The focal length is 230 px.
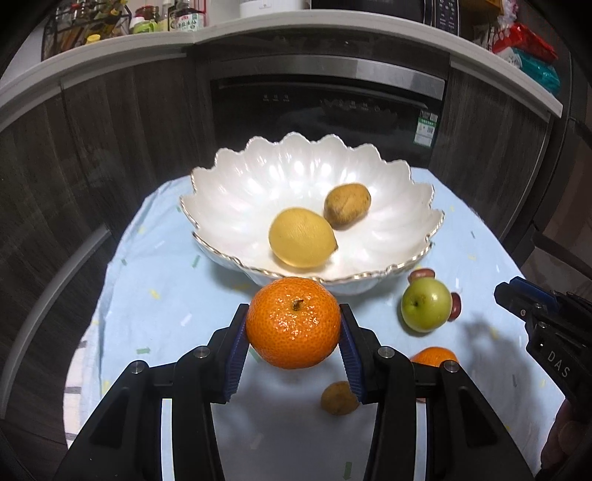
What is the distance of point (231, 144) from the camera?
0.600 metres

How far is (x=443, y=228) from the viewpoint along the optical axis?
0.280 meters

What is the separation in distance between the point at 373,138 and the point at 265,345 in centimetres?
52.5

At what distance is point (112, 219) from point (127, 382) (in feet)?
1.627

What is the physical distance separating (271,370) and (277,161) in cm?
28.1

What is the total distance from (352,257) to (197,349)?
0.621 feet

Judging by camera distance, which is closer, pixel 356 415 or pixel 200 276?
pixel 356 415

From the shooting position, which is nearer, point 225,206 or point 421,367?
point 421,367

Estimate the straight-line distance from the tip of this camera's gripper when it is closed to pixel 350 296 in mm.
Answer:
95

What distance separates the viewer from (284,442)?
11.6 cm

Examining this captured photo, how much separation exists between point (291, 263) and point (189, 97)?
0.590 m

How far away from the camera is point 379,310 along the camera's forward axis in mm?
196

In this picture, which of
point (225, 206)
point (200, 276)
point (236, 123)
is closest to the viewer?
point (200, 276)

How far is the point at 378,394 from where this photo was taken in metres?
0.061

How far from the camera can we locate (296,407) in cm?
13.7

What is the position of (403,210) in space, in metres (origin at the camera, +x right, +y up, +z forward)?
(0.139, 0.052, 0.260)

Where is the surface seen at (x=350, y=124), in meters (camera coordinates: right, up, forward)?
(0.135, 0.297, 0.461)

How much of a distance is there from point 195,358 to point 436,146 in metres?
0.579

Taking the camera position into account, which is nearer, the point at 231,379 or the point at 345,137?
the point at 231,379

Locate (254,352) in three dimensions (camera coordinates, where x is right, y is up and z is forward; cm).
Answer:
(-3.1, -8.1, 16.8)

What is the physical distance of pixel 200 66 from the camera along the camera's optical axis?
432 millimetres

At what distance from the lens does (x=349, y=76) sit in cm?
37.7

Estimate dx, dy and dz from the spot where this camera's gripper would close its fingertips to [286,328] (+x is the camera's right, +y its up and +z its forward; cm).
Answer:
(-0.2, 0.3, -4.1)

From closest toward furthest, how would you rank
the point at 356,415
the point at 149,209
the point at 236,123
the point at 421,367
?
the point at 421,367 → the point at 356,415 → the point at 149,209 → the point at 236,123

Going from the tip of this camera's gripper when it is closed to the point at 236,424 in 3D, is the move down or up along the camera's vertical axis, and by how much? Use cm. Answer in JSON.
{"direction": "down", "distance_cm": 8.9}

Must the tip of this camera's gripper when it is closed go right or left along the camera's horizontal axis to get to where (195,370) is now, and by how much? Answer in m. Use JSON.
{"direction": "left", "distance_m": 0.032}

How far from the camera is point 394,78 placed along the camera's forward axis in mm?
344
